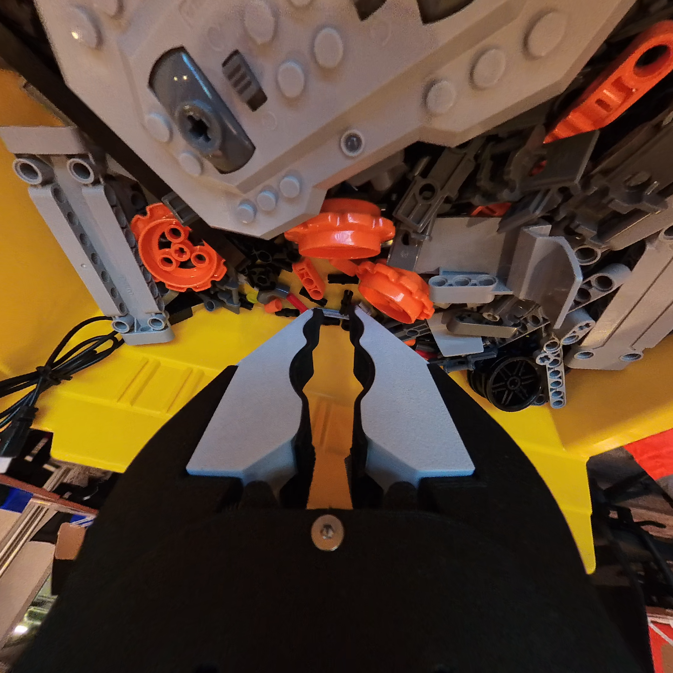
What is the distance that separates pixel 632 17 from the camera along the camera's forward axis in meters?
0.061

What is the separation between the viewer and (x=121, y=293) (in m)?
0.130

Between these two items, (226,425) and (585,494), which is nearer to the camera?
(226,425)

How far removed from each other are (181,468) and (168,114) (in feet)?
0.252

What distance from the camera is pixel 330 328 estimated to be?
0.176 meters

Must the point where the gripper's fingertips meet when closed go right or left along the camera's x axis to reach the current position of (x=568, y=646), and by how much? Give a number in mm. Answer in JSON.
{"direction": "right", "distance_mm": 32}

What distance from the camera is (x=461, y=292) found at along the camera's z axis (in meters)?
0.103

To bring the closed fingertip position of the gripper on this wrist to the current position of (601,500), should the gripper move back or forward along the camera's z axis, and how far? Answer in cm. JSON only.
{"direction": "forward", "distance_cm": 153.7}

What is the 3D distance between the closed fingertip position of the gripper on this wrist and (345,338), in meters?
0.026

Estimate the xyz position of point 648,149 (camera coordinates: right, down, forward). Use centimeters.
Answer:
(7.0, -4.2, 6.4)

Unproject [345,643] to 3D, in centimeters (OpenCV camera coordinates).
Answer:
(0.1, 4.2, 3.9)

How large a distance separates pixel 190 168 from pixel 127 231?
69 mm

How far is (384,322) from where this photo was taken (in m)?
0.161

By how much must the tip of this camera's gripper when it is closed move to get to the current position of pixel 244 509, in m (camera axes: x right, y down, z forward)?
(-0.017, 0.048, -0.098)

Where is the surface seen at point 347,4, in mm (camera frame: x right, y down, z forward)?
(2, -51, 43)

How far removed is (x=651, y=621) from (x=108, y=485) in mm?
3903

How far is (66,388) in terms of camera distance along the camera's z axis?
0.131 m

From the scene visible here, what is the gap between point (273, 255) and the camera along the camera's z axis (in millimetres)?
132

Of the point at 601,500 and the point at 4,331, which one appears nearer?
the point at 4,331

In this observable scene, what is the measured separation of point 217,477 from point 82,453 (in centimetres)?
10.0

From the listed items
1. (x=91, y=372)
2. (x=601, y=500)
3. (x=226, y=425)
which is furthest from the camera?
(x=601, y=500)

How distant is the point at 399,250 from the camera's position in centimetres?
10.6

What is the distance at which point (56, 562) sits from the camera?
204.8 cm

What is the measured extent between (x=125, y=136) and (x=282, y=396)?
7.5cm

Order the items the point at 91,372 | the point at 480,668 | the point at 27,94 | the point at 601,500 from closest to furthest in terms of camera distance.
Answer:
the point at 480,668 < the point at 27,94 < the point at 91,372 < the point at 601,500

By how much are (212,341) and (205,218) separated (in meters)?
0.090

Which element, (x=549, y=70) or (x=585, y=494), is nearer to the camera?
(x=549, y=70)
